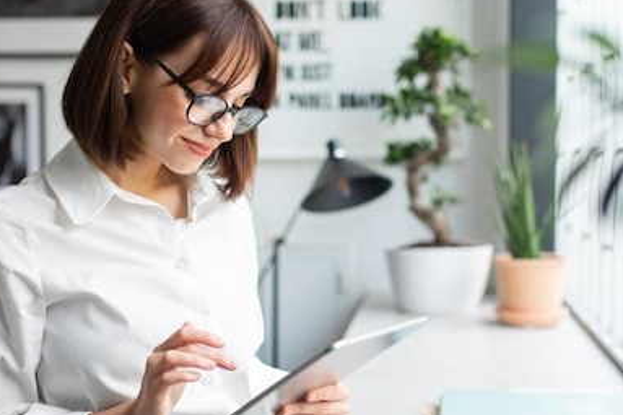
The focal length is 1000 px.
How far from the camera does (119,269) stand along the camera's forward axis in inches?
53.4

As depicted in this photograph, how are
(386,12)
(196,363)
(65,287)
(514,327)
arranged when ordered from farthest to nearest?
(386,12), (514,327), (65,287), (196,363)

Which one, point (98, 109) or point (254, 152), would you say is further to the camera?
point (254, 152)

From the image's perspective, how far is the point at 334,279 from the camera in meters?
3.53

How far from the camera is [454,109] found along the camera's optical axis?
3.03 meters

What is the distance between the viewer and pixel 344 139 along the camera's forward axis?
3487mm

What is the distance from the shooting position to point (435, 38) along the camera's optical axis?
301 centimetres

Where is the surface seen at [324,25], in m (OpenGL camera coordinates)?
(0.05, 0.63, -3.48)

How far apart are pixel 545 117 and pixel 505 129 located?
9.57ft

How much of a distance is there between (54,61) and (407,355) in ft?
6.31

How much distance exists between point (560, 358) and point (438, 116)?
1.02 m

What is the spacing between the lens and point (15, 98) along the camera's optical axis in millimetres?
3611

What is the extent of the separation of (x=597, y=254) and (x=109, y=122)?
197cm

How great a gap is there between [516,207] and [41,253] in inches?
64.1

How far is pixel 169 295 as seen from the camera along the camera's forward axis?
4.50ft

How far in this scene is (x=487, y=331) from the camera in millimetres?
2607

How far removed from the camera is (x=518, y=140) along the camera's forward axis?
3232 millimetres

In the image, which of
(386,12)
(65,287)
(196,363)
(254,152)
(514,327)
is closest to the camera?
(196,363)

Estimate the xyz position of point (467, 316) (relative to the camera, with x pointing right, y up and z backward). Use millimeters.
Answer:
(448, -312, -2848)

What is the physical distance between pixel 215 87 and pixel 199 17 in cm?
9

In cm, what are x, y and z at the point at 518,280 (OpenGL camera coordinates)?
(55, -19, -262)

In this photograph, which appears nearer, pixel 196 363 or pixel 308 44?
pixel 196 363

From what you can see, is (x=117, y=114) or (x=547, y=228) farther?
(x=547, y=228)
